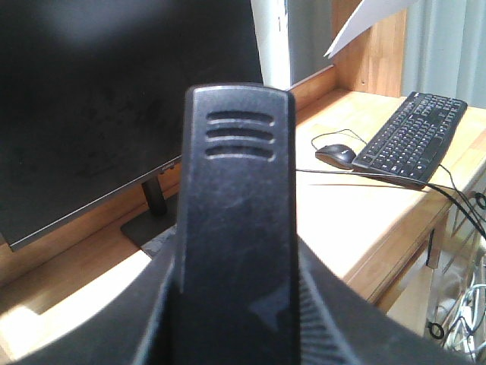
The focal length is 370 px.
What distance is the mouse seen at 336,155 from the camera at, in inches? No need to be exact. 34 in
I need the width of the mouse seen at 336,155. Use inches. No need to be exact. 2 in
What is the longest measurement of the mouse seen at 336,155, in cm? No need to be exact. 8 cm
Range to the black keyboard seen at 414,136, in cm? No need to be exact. 87 cm
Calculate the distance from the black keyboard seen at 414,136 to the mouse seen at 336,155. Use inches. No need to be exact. 8 in
